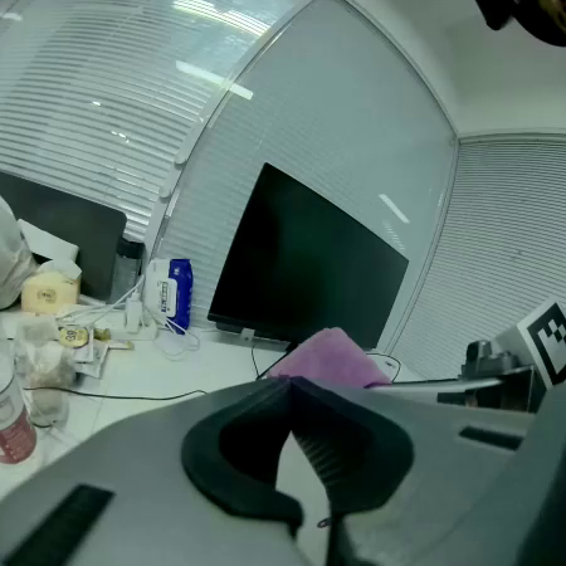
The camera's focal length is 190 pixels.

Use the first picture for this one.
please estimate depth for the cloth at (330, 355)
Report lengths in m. roughly 0.155 meters
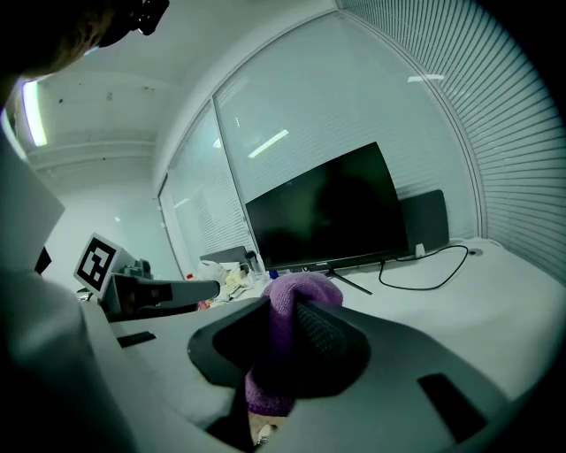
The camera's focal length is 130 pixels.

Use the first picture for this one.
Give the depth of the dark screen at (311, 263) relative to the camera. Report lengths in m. roughly 0.470 meters
